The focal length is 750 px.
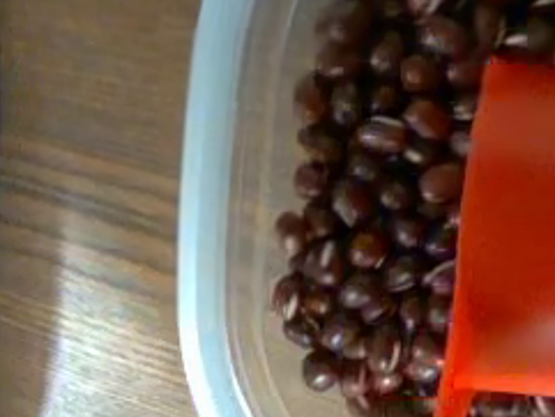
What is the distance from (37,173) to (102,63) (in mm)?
43

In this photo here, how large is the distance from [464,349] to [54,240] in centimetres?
17.8

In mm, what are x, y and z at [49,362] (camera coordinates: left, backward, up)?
(69, -256, -49)

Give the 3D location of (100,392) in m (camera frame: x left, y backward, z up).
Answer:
(0.052, -0.246, -0.057)

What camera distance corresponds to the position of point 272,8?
0.113 metres

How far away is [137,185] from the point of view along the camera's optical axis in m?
0.228

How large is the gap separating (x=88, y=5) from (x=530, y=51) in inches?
6.08

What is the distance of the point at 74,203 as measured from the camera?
242 mm

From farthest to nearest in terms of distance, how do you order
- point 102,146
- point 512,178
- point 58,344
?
point 58,344 > point 102,146 > point 512,178

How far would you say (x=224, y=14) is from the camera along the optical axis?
113mm

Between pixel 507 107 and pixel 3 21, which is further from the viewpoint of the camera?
pixel 3 21

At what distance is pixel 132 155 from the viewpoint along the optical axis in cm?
22.7

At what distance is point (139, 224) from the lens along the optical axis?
0.229 meters

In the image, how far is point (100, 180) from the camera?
235 millimetres

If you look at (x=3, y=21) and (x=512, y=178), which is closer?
(x=512, y=178)

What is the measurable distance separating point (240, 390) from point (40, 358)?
0.154 m

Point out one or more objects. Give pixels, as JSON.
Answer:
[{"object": "clear plastic tub", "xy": [229, 153]}]

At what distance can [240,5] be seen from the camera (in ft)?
0.365
